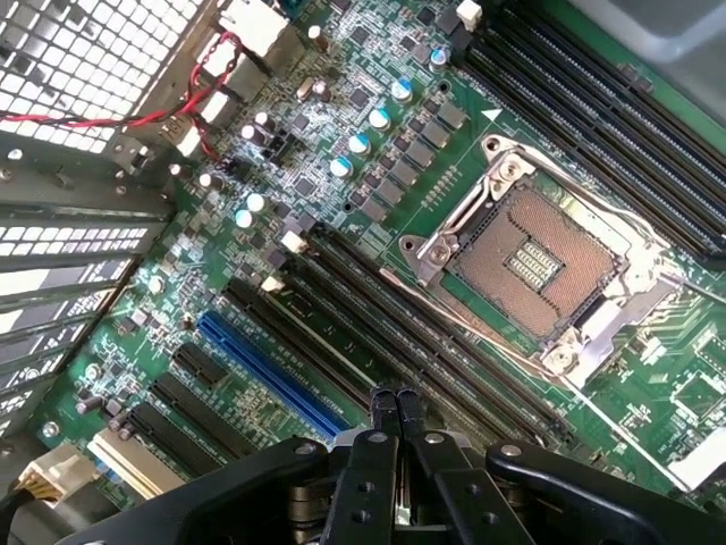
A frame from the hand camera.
Relative to the camera, is pixel [364, 217] farther off than pixel [28, 81]? Format: JSON
Answer: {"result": true}
distance from camera to pixel [60, 144] in centimeters? No need to be exact. Format: JSON
Answer: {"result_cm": 15}
need distance pixel [364, 217] to pixel [644, 427]
Measure in centimeters. No need to be exact. Format: JSON
Answer: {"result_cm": 16}
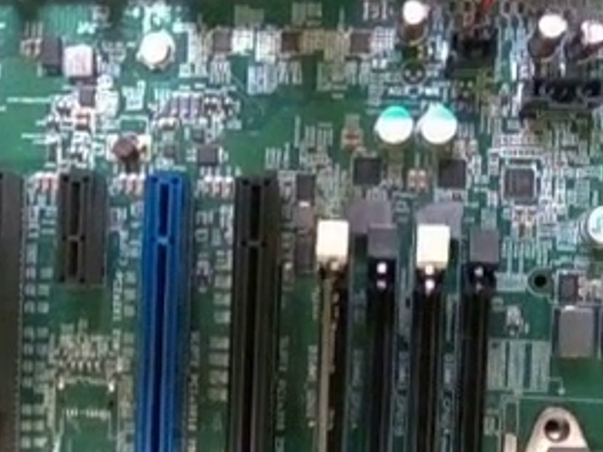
distance from camera to pixel [471, 80] in centimeters? No need to be exact. Format: JSON
Answer: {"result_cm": 20}
need distance pixel [471, 80] to pixel [295, 360]
Measure in centimeters. No need to be exact. Format: JSON
Answer: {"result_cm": 7}
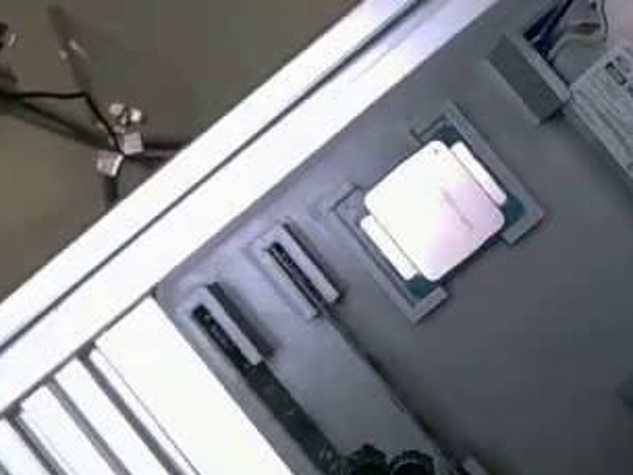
distance from camera to pixel [405, 17] in centimeters? No need to be exact. Format: JSON
Answer: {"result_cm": 33}
need distance pixel [405, 17] to pixel [304, 420]
Measure in centimeters. No need to be exact. Format: JSON
Answer: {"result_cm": 16}
